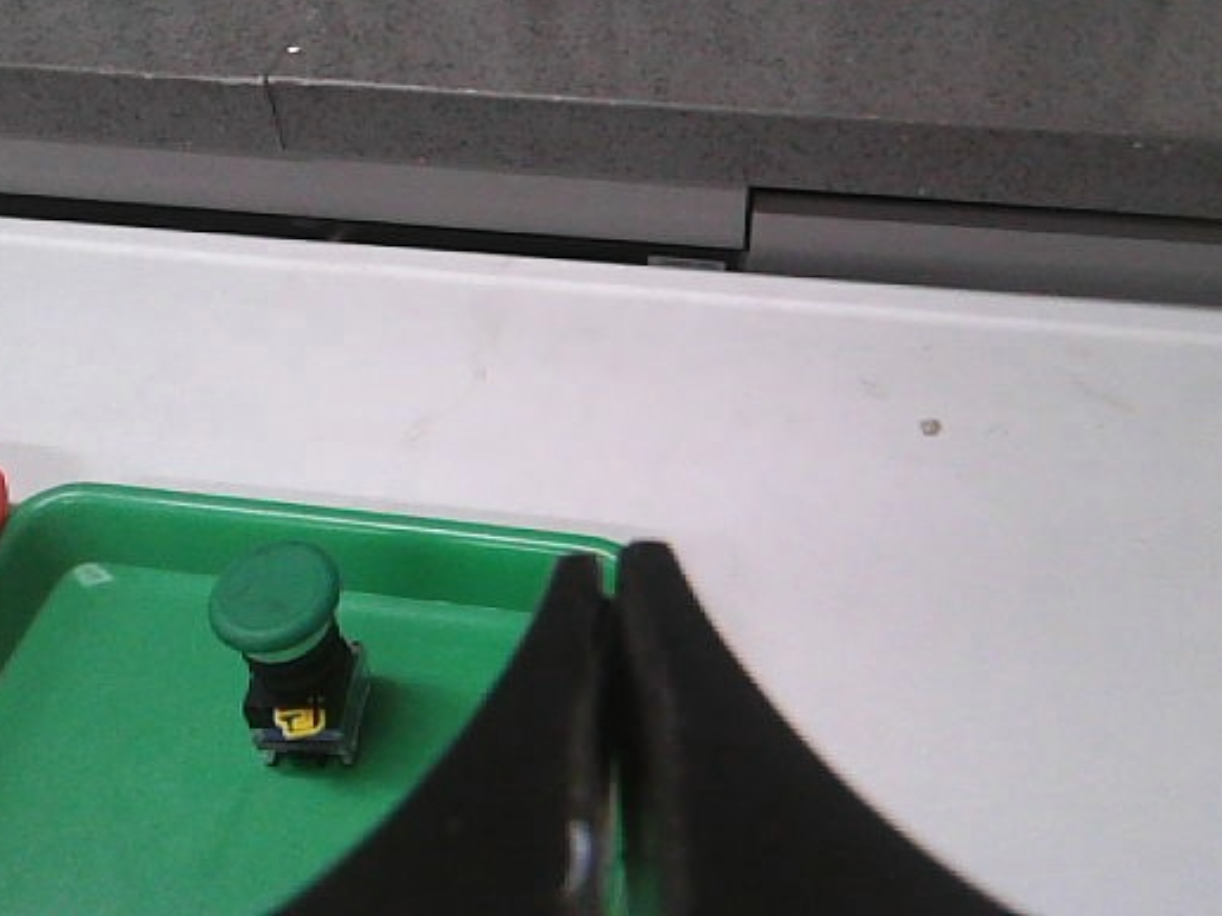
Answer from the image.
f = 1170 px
Which way across the photo must the green button be dragged so that it reaches the green tray at column 58, row 762? Pick right or left.
1: left 2: right
Answer: 1
Is the green button narrow enough to fit between gripper fingers opened all the way to 2.5 centimetres?
1: Yes 2: No
Answer: 2
Where is the green button vertically in the frame compared to the green tray at column 58, row 762, up or down?
1: up 2: down
Answer: 1
